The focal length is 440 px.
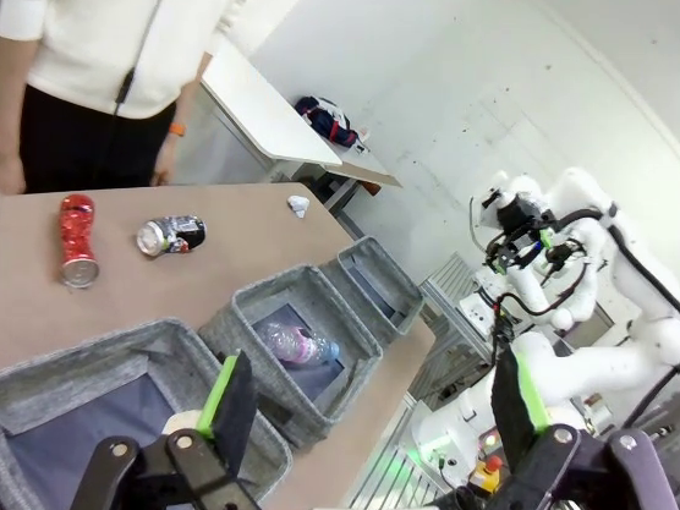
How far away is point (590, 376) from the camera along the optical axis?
32.11 inches

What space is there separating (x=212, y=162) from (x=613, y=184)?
3.058 meters

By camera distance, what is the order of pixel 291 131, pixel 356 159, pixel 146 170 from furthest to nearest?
pixel 356 159, pixel 291 131, pixel 146 170

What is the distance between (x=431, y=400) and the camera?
2.624m

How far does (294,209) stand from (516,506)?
1073mm

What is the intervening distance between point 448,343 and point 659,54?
7.905 ft

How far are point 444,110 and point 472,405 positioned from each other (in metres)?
3.161

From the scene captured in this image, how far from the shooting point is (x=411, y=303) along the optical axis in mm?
1131

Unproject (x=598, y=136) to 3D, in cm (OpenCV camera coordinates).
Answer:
(213.1, -97.4, 314.0)

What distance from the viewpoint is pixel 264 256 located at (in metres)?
0.880

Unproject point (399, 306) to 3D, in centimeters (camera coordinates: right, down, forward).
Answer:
(15.3, 13.3, 113.4)

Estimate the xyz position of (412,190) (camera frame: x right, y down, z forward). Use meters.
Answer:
(0.636, -0.567, 3.820)

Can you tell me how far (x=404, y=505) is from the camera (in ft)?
2.772

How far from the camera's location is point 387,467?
90.8 cm

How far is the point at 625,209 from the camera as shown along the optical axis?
10.212 ft

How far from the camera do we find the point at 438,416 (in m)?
1.023

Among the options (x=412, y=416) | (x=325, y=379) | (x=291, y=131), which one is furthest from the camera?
(x=291, y=131)

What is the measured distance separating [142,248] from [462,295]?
77.39 inches

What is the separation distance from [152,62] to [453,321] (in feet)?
5.687

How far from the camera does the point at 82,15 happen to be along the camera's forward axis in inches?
20.09

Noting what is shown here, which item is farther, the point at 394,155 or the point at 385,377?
the point at 394,155

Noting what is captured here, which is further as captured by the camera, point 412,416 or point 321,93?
point 321,93

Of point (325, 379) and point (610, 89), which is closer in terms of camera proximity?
point (325, 379)
